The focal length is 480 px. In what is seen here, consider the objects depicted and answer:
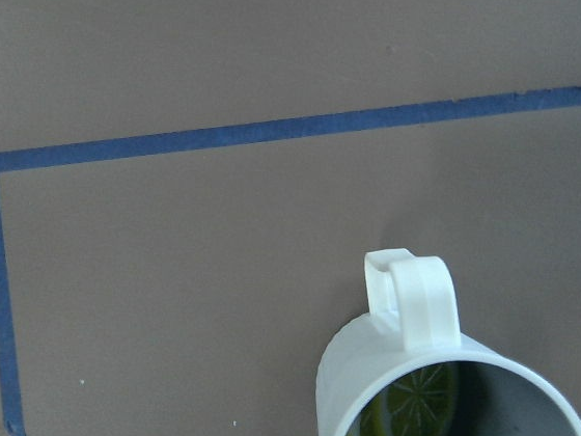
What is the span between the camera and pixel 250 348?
0.240m

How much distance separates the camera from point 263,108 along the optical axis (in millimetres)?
239

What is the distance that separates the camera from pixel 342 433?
153 mm

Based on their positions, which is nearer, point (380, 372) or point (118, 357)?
point (380, 372)

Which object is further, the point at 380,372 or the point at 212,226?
the point at 212,226

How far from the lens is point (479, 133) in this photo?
0.778ft

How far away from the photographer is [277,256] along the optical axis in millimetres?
240

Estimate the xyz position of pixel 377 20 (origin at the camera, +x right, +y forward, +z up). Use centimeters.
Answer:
(4.3, 23.7, 9.8)

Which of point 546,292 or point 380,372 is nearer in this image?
point 380,372

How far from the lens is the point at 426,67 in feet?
0.778

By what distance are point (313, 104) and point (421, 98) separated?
5.3 cm

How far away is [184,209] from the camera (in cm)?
24.0

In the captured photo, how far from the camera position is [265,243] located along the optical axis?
240 millimetres

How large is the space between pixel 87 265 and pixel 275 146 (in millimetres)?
110

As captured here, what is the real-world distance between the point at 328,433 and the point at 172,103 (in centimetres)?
16.7

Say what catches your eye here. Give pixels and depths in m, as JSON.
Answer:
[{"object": "lemon", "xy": [415, 414], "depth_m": 0.215}]

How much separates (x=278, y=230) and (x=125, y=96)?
101mm

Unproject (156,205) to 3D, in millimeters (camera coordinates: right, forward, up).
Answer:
(-67, 241, 6)
